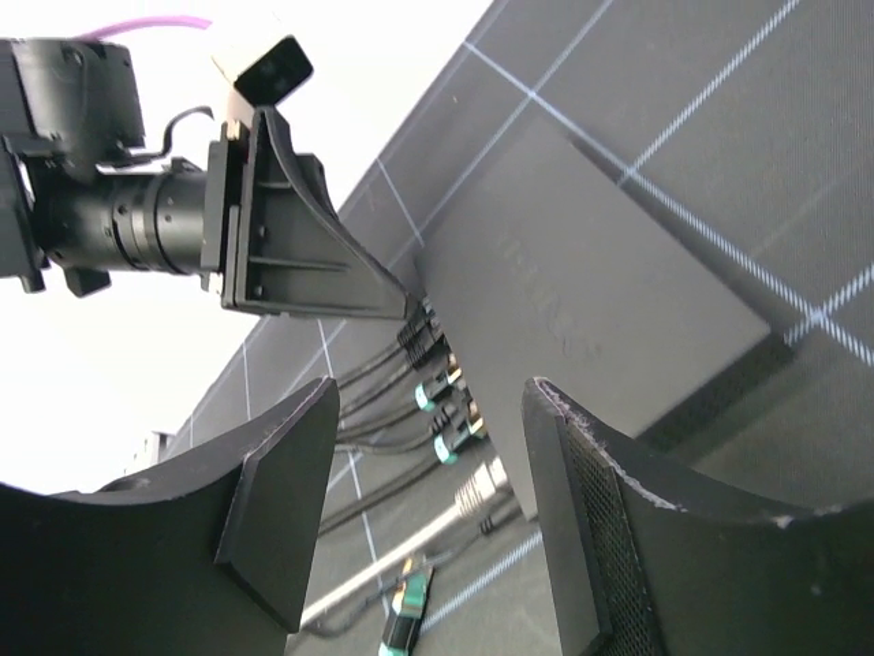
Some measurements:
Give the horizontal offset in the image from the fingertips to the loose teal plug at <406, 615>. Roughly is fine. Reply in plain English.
My estimate is 1 cm left.
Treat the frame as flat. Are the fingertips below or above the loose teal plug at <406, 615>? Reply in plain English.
In the frame, the fingertips are above the loose teal plug at <406, 615>.
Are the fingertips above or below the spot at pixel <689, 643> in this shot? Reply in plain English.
In the shot, the fingertips are above the spot at pixel <689, 643>.
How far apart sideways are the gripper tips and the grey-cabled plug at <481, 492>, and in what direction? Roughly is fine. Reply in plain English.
Approximately 2 cm right.
